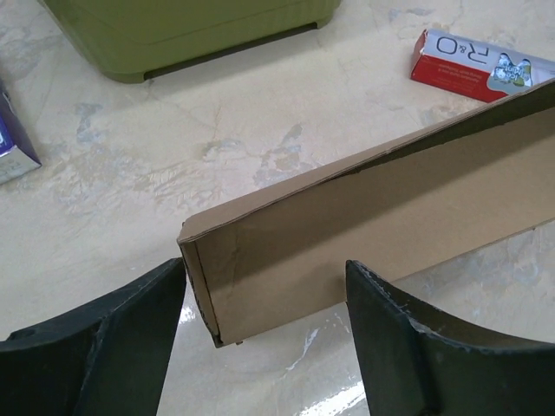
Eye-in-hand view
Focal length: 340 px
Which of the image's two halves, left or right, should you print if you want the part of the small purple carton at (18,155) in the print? left
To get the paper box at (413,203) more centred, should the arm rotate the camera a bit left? no
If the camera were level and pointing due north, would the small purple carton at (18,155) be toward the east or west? west
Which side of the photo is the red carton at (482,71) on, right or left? right
